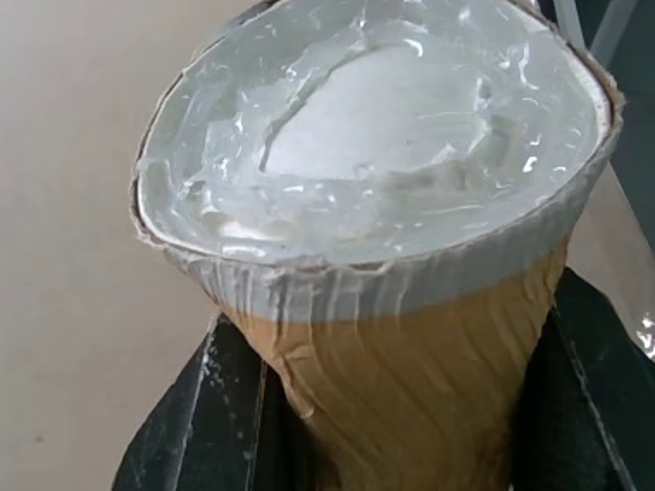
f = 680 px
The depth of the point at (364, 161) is 6.9 cm.
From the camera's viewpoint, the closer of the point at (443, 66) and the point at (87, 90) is the point at (443, 66).
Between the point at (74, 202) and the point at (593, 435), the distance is 27.1 cm.
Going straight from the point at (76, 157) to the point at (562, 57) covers 27.8 cm.
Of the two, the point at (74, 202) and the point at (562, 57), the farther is the point at (74, 202).
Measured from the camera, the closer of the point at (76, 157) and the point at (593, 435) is the point at (593, 435).
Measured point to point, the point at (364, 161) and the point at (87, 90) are 31.1 cm apart.
